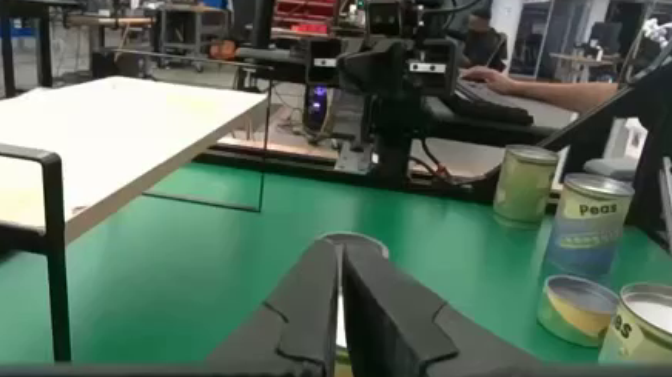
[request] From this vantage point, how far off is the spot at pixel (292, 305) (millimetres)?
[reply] 73
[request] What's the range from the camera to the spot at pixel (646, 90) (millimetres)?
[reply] 694
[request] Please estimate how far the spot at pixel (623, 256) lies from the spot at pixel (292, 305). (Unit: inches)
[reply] 26.0
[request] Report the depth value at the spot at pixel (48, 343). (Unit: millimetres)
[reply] 344
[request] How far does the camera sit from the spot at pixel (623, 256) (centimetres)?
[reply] 63.0
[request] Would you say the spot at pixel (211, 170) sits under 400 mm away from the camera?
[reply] no
